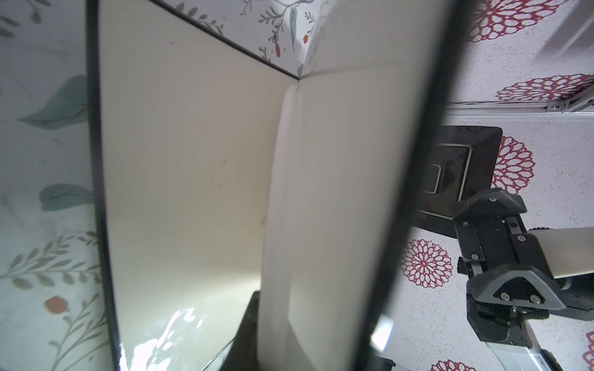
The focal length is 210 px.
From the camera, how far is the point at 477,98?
0.658 m

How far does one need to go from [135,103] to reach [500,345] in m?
0.540

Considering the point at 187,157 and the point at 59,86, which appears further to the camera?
the point at 187,157

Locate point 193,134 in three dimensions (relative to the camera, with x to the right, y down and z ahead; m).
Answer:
(-0.057, -0.031, 0.138)

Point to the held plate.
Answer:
[337,193]

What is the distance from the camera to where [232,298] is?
193 mm

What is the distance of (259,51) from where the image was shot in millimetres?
173

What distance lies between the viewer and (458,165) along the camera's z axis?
1.373ft

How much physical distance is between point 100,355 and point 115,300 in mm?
30

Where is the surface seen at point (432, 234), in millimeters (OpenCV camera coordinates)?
(580, 180, 778)

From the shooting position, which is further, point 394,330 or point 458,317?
point 394,330

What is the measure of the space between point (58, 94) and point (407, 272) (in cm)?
102.9

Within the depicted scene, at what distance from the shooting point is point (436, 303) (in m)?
0.774

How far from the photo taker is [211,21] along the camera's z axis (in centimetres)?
13.6

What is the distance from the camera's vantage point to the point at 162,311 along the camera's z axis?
0.461ft

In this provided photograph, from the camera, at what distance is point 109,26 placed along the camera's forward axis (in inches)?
3.83

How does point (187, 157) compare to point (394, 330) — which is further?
point (394, 330)

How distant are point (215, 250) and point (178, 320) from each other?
0.051m
